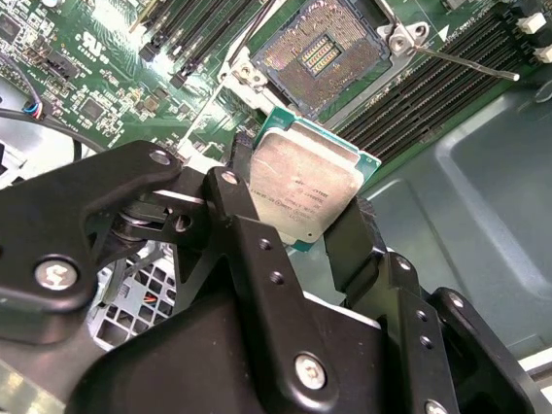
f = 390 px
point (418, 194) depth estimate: 22.7cm
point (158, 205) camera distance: 10.8cm
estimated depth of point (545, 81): 20.9cm
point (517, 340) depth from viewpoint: 14.1cm
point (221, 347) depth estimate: 6.9cm
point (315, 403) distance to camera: 6.1cm
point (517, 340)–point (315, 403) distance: 11.6cm
